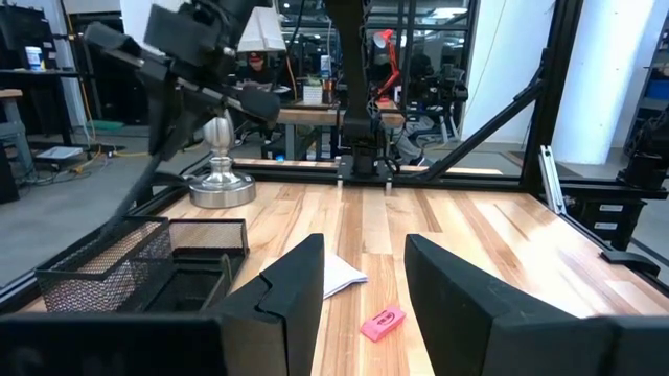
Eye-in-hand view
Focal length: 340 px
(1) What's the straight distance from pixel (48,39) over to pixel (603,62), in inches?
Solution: Somewhere around 251.7 in.
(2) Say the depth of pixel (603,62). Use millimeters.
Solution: Its depth is about 3725 mm.
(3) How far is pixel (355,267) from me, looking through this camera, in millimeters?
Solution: 448 mm or so.
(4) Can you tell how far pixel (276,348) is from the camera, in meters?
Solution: That's 0.052 m.
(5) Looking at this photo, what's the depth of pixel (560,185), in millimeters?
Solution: Its depth is about 731 mm.
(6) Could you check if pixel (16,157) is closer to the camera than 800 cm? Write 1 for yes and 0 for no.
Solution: 1
